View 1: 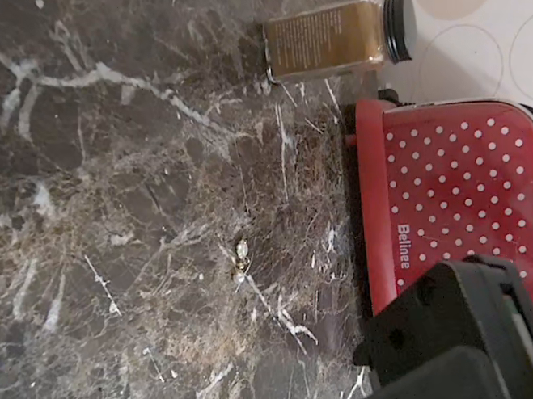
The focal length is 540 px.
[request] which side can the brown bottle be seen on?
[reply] Right
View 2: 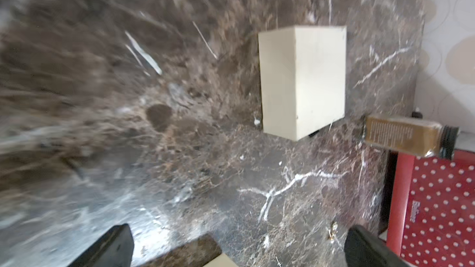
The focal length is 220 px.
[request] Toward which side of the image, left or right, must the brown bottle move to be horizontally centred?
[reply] Left
